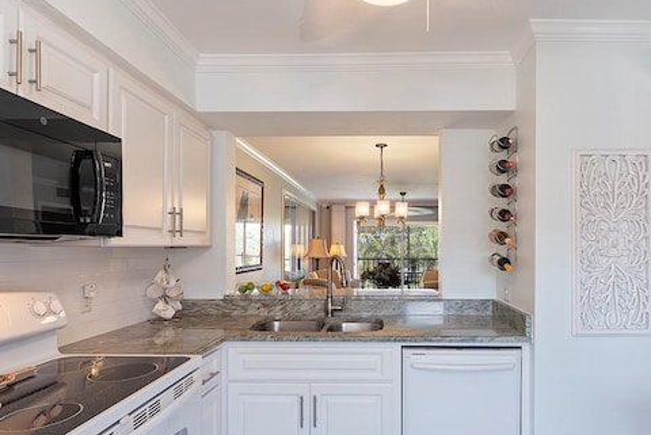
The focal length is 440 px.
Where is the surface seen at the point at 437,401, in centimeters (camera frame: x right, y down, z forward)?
(56, 92, 210)

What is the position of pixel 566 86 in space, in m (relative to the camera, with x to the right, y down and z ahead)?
(1.15, -0.63, 2.03)

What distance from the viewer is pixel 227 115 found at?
2.63 meters

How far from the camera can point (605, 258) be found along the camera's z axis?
1.96m

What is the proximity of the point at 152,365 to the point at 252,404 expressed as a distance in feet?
2.18

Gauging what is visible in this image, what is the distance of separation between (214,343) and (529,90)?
77.7 inches

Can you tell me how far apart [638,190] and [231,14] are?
2.05 meters

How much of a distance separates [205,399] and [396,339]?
0.93m

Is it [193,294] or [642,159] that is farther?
[193,294]

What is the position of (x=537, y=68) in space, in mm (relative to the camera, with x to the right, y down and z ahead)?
(1021, -714, 2054)

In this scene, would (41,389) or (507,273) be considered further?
(507,273)

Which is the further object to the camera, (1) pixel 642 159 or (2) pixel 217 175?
(2) pixel 217 175

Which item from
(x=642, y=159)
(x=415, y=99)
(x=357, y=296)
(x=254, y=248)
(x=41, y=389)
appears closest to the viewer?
(x=41, y=389)

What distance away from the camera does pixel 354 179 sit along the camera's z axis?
7029 millimetres

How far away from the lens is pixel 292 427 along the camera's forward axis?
2162mm

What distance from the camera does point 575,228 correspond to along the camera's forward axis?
1974 millimetres

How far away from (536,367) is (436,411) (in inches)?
21.0

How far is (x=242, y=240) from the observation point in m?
4.23

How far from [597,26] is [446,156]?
1.04 meters

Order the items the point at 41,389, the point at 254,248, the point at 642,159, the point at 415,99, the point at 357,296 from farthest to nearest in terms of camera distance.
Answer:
the point at 254,248 > the point at 357,296 > the point at 415,99 > the point at 642,159 > the point at 41,389

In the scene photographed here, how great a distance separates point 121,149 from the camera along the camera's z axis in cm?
183

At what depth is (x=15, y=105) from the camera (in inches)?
51.4

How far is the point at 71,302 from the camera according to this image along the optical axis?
211 cm
